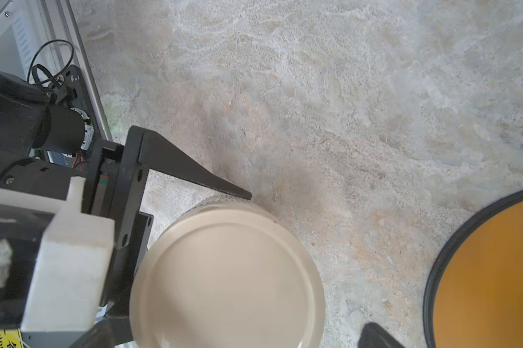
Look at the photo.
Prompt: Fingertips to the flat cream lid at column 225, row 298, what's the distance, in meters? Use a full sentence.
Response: From the fingertips, the distance to the flat cream lid at column 225, row 298 comes to 0.017 m.

